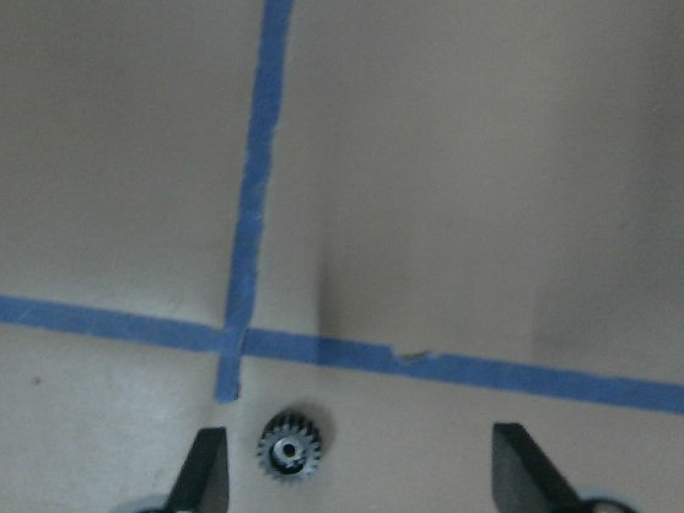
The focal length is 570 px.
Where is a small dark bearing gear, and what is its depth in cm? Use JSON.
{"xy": [290, 444], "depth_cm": 20.1}
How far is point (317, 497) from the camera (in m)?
0.204
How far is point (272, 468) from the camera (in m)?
0.199
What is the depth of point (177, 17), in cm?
19.6
